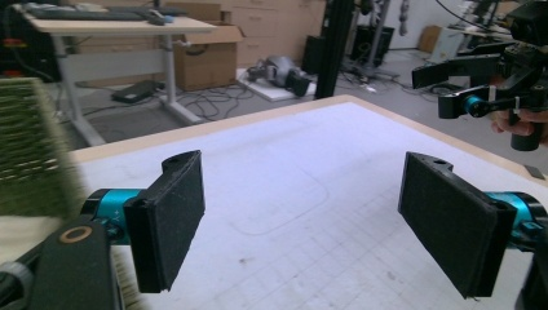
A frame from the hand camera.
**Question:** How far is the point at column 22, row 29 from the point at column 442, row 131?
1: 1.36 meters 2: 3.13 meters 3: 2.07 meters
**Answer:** 2: 3.13 meters

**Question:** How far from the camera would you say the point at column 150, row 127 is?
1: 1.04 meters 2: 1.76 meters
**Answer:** 2: 1.76 meters

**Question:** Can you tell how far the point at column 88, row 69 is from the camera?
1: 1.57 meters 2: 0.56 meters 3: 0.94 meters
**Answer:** 1: 1.57 meters

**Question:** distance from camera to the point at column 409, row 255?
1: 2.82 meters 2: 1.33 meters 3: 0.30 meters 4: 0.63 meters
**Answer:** 3: 0.30 meters

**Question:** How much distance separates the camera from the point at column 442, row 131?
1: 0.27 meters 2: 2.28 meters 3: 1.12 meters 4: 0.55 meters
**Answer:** 2: 2.28 meters

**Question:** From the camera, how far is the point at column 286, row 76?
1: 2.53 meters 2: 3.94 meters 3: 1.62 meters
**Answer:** 1: 2.53 meters

